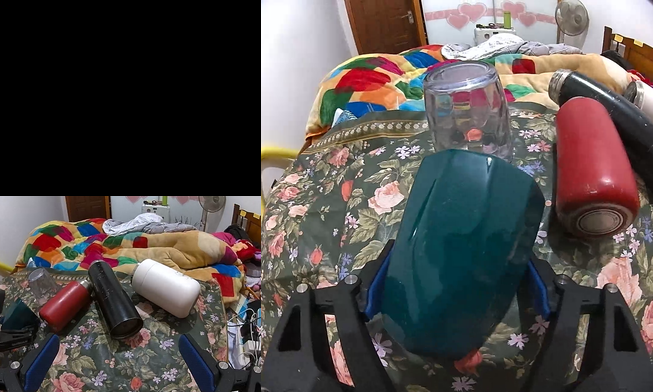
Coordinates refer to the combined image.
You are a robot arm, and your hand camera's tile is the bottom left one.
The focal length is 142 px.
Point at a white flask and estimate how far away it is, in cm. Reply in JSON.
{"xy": [165, 290], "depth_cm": 25.1}
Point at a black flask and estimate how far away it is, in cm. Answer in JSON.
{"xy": [115, 300], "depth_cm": 24.8}
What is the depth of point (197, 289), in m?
0.230
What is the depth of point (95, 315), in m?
0.298
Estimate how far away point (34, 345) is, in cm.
25.0
